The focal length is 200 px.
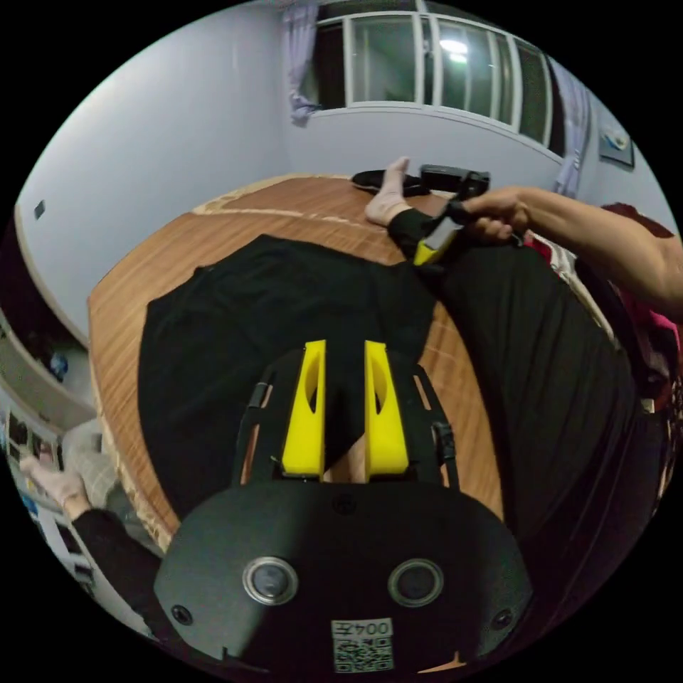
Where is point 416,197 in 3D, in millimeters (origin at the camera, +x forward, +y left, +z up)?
(1211, -546, 1139)

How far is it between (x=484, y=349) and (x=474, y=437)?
183 mm

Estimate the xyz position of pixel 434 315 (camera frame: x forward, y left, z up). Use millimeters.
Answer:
(505, -242, 87)

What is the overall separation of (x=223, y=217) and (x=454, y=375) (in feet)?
5.377

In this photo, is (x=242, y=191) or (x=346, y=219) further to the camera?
(x=242, y=191)

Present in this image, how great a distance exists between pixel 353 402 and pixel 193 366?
1.330ft

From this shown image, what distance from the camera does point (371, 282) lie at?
57.4cm

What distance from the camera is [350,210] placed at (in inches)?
38.22

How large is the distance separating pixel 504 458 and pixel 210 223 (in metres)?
1.846

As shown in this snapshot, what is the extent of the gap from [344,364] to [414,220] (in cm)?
59.7

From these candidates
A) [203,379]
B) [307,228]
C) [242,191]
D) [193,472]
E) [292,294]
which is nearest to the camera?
[193,472]

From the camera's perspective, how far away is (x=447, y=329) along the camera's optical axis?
1.571 feet

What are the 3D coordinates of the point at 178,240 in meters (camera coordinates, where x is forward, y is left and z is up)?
(0.968, 1.132, 0.736)

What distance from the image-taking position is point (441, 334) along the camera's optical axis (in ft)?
1.544

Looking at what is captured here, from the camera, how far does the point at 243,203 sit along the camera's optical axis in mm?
1269

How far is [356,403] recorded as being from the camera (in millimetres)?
375

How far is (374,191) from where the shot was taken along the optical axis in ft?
3.989

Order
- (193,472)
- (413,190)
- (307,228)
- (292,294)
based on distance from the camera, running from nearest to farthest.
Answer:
1. (193,472)
2. (292,294)
3. (307,228)
4. (413,190)

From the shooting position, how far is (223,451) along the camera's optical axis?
0.315 meters

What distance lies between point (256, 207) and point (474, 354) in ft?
5.074

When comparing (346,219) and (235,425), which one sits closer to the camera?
(235,425)

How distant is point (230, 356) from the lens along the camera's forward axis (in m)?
0.436

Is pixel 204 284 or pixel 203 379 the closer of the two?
pixel 203 379
